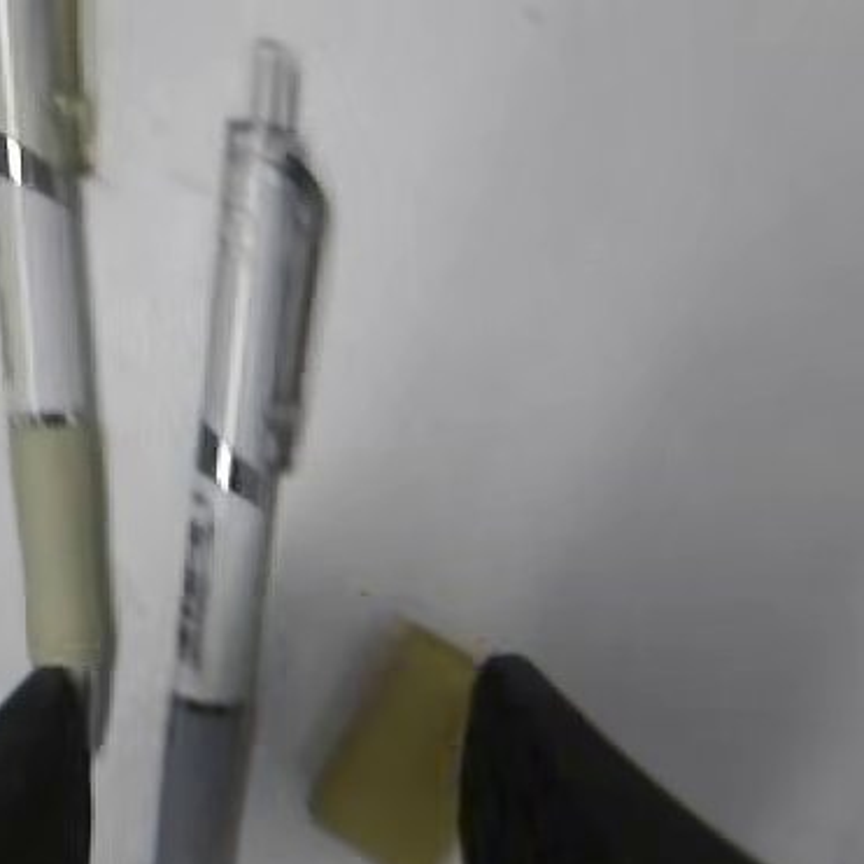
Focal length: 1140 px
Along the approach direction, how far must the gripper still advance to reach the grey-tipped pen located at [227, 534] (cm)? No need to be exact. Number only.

5

